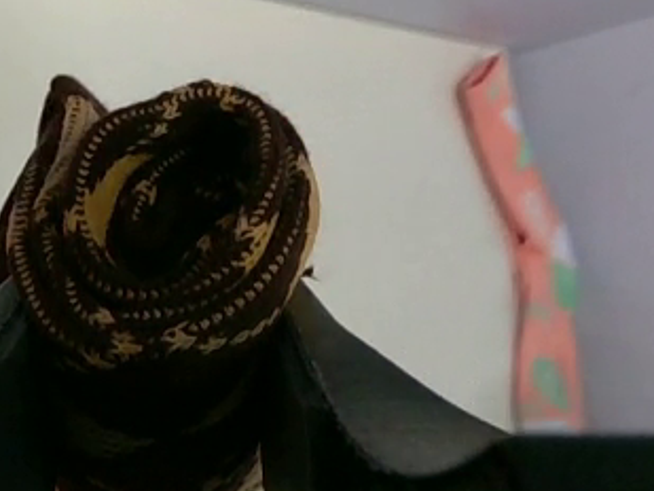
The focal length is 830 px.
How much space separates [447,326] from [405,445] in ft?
2.014

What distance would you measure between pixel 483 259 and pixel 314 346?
2.162ft

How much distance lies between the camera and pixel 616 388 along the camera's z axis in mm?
880

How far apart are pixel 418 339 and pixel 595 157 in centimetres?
34.5

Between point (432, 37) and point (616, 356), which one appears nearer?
point (432, 37)

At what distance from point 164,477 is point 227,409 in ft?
0.046

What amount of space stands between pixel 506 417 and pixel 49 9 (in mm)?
529

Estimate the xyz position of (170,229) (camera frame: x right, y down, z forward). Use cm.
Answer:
(-2.3, -0.2, 12.1)

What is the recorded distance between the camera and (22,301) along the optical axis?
10.9 centimetres

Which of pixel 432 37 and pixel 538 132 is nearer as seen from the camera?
pixel 432 37

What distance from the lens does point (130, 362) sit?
3.96 inches

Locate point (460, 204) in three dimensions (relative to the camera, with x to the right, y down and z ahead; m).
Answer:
(0.110, -0.036, 0.725)

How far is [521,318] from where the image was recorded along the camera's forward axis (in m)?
0.789

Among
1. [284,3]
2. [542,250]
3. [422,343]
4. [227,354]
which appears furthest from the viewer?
[542,250]

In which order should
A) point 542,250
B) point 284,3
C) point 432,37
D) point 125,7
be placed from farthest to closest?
1. point 542,250
2. point 432,37
3. point 284,3
4. point 125,7

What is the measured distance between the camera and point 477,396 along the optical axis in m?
0.704

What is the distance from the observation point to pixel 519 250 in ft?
2.634

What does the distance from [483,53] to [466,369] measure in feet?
1.000

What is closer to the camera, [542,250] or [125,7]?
[125,7]

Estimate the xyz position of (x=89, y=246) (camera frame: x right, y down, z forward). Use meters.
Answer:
(-0.031, 0.000, 0.106)

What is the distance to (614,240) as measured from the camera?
0.867 meters

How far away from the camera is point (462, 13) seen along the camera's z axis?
2.193ft

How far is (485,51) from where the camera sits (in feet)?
2.663
